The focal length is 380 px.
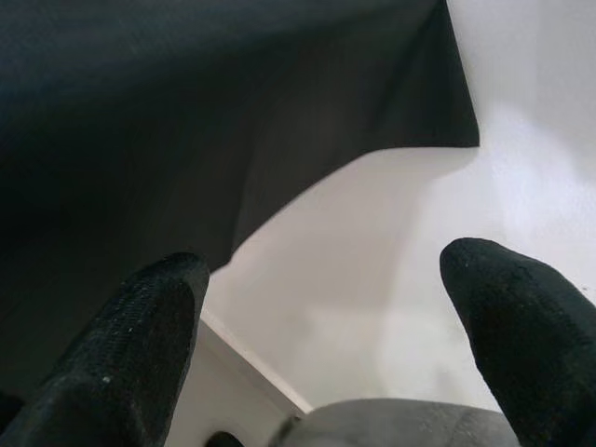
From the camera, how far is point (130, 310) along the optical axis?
0.069 metres

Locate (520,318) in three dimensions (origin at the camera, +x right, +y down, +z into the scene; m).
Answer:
(0.041, 0.018, 0.070)

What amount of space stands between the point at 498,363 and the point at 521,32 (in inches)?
10.08

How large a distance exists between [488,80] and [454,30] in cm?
4.4

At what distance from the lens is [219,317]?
2.212 feet

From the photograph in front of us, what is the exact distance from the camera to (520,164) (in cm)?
29.8

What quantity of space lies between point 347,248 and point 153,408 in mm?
365

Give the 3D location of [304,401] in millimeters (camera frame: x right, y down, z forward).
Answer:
(7, 338, 712)

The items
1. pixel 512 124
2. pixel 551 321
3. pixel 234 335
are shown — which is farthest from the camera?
pixel 234 335

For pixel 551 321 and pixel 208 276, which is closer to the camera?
pixel 551 321

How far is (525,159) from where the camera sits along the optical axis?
294 millimetres

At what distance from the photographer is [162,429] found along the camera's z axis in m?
0.072

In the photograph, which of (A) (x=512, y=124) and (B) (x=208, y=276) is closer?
(B) (x=208, y=276)

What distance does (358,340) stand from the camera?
0.506 m

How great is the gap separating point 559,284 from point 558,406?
2.2 cm

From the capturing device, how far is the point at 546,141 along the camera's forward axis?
0.921 ft

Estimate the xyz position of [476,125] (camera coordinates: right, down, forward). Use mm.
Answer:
(137, -77, 295)

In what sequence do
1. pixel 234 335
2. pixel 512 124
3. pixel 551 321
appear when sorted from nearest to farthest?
1. pixel 551 321
2. pixel 512 124
3. pixel 234 335

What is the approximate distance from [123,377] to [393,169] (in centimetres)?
31.5

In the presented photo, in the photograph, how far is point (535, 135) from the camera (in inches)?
11.07

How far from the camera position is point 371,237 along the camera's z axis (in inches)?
15.77
